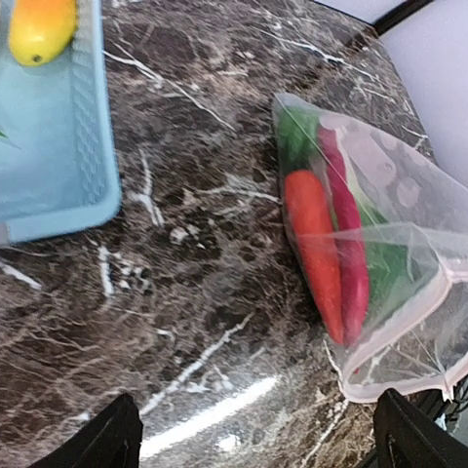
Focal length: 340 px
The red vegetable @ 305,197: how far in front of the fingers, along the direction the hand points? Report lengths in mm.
Roughly 241 millimeters.
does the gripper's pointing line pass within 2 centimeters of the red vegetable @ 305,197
No.
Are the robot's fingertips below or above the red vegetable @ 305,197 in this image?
Below.
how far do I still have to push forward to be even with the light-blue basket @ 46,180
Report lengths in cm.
Roughly 15.9 centimeters.
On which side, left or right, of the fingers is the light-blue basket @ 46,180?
Left.
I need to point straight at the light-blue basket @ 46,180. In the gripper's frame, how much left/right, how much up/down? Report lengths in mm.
163 millimeters left and 34 millimeters up.
